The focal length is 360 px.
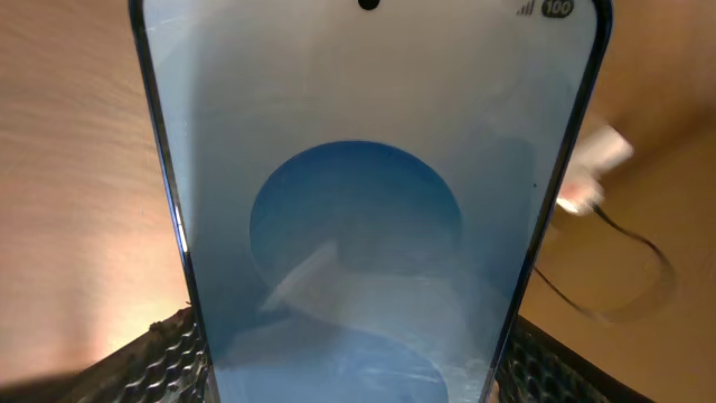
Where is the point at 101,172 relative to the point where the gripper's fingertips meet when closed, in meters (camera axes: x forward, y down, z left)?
(0.088, -0.049, 0.130)

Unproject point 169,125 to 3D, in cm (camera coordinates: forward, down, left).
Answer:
(6.6, -1.4, 3.5)

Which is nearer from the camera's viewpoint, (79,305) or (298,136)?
(298,136)

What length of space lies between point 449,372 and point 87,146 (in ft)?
0.59

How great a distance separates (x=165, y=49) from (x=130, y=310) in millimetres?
331

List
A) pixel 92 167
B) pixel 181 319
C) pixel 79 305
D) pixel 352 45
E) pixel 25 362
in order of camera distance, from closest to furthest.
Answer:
pixel 352 45
pixel 181 319
pixel 92 167
pixel 79 305
pixel 25 362

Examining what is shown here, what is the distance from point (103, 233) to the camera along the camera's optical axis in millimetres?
221

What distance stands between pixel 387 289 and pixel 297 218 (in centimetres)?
2.6

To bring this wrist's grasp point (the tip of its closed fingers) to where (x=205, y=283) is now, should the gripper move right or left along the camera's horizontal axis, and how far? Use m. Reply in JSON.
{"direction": "left", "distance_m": 0.033}

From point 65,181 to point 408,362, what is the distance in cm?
18.7

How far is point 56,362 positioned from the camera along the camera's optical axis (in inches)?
13.33

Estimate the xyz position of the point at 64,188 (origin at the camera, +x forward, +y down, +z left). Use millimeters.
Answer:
(181, -7, 148)

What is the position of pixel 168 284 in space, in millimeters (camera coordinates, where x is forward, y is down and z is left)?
(310, 71, 163)

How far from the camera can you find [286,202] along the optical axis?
72mm

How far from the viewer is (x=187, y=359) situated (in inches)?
3.49

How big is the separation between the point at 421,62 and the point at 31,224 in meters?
0.23

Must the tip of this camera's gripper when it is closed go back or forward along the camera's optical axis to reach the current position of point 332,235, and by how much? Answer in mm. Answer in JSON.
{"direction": "back", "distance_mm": 20}

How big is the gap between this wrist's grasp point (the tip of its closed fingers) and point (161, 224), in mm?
193

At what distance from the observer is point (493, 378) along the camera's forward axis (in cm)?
9.2

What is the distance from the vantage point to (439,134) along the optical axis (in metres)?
0.07

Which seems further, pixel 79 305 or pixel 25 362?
pixel 25 362

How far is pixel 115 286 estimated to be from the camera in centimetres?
27.5

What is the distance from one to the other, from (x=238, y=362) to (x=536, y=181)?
0.265 feet

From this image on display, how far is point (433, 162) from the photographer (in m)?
0.07

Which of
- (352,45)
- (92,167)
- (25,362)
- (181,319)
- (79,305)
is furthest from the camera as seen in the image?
(25,362)

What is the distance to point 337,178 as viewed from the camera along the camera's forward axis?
0.07 meters
